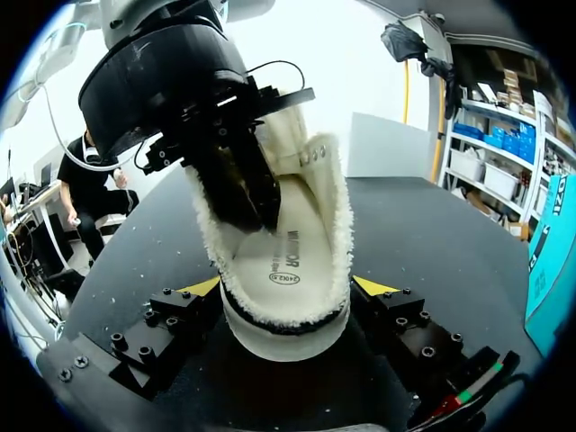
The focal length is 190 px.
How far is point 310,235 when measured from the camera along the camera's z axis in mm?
144

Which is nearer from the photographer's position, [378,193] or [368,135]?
[378,193]

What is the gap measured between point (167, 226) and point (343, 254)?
0.674 ft

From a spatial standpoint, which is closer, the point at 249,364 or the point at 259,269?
the point at 249,364

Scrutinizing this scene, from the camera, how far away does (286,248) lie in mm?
131

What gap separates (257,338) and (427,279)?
14.9cm

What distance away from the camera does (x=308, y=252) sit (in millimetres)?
127

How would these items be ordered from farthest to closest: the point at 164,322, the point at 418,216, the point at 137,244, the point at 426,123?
the point at 426,123 → the point at 418,216 → the point at 137,244 → the point at 164,322

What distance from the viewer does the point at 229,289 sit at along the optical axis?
0.079 m

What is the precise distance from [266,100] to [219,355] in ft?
0.507

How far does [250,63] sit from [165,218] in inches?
56.49

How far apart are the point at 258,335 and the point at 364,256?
125 mm

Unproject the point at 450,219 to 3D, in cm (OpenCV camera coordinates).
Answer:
(26.9, 0.8, 23.3)

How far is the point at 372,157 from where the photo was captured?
1.249 feet

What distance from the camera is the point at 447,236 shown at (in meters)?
0.190

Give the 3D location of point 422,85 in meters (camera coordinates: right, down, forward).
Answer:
(1.365, -1.324, 1.242)

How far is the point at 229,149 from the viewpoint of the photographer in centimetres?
11.5

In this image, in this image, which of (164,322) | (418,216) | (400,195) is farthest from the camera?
(400,195)

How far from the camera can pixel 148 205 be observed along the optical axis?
25.1cm

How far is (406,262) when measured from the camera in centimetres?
15.4

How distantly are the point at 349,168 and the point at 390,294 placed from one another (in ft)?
1.136

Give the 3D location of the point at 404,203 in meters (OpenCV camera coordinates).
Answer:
(0.193, -0.017, 0.277)
